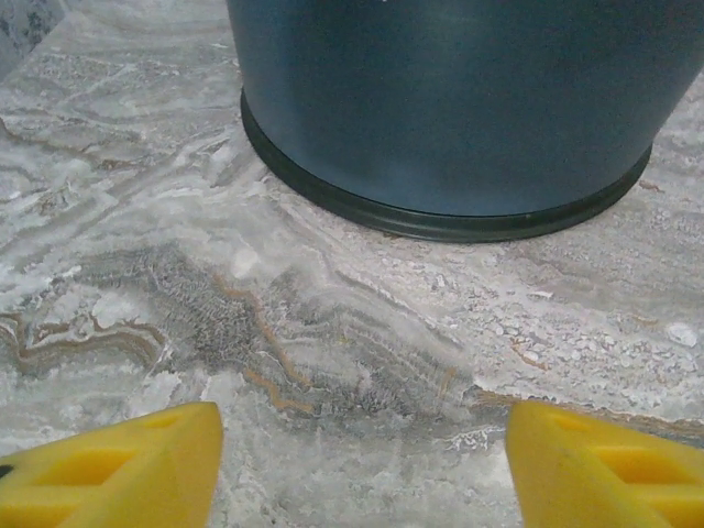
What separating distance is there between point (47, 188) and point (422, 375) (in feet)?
0.658

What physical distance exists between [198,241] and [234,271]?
0.081 ft

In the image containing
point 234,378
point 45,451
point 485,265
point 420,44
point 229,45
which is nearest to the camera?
point 45,451

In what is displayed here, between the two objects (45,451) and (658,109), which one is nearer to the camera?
(45,451)

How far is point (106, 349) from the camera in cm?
16.1

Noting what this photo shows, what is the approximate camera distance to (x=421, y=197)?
17.7cm

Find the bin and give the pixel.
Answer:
(440,110)

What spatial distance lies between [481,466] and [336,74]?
0.140 metres

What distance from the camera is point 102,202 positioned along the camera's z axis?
0.674ft

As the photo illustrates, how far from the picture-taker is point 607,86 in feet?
0.461

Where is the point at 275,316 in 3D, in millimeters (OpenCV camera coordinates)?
(-32, 20, 170)

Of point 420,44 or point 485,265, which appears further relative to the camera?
point 485,265

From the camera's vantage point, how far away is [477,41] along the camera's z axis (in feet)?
0.408

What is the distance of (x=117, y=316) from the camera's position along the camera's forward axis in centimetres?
17.0

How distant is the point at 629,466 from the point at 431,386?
88 millimetres

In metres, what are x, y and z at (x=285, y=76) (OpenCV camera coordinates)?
(-0.028, -0.072, 0.165)

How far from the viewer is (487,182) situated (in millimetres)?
168

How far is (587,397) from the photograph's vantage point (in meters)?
0.151
